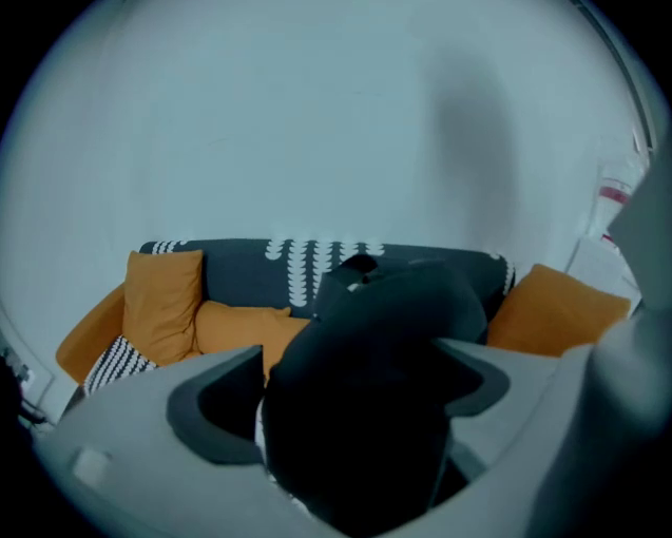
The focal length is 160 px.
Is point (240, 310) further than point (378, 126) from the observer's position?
Yes

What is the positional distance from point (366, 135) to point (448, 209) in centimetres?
28.7

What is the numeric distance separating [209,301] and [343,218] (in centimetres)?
48.7

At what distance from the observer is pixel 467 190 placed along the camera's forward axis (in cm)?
33.1

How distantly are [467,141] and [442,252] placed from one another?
31.7 cm

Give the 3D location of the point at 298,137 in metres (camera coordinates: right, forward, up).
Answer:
(-0.092, 0.309, 0.312)

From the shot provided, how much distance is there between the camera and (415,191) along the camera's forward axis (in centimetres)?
35.3

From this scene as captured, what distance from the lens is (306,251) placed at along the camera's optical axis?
0.407m

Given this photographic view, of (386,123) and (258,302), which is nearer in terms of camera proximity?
(386,123)

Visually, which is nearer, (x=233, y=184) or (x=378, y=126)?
(x=378, y=126)

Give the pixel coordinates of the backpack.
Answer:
(395, 306)

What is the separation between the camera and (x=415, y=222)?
39.0 cm

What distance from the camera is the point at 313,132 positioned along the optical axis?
0.991ft

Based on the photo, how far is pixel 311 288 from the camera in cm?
41.1

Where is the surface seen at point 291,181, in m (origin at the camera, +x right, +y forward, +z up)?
(-0.112, 0.363, 0.219)

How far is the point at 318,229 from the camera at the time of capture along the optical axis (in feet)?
1.376

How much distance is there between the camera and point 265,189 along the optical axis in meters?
0.373

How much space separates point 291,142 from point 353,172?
0.552 feet
